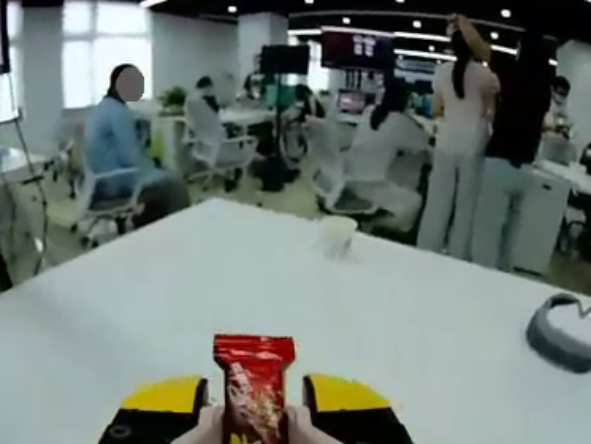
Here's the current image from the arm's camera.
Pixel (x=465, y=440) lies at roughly 31.1 cm from the camera.
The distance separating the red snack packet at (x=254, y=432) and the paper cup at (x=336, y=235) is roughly 60.9 cm.
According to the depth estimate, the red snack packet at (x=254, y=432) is 9.8 cm from the camera.
